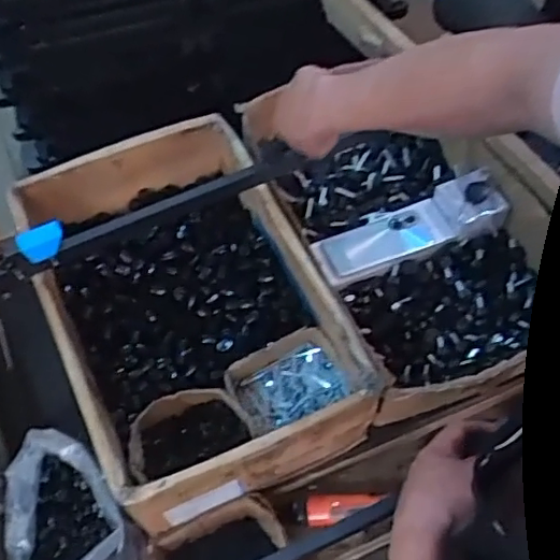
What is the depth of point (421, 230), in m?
0.958
